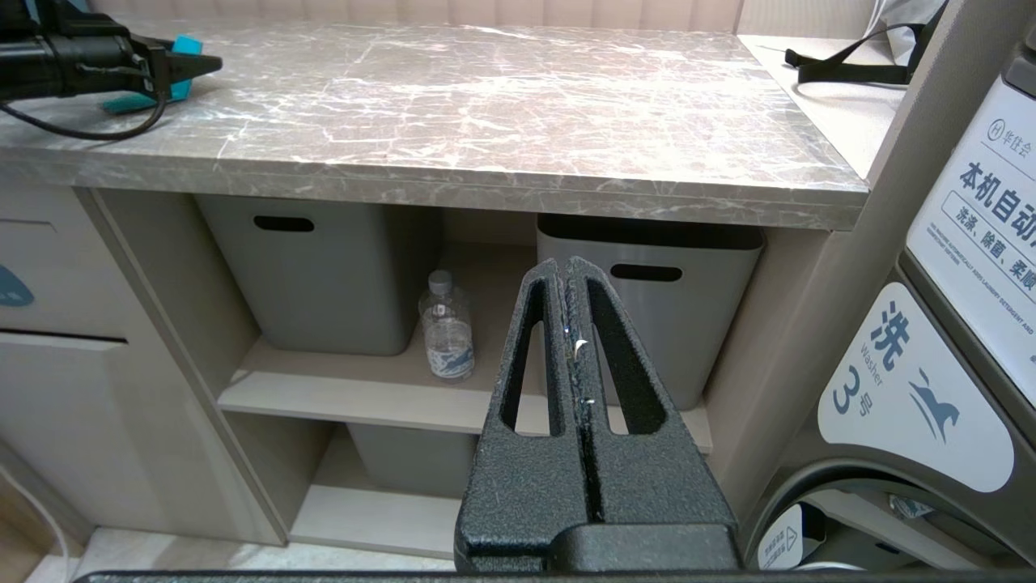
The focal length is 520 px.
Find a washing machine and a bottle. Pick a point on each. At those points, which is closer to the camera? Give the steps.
Washing machine: at (908, 496), depth: about 33.0 cm
Bottle: at (443, 300), depth: about 70.3 cm
Comparison: 33.0 < 70.3
Closer: washing machine
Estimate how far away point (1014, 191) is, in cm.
25.2
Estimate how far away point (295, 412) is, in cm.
75.4
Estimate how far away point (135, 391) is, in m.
0.728
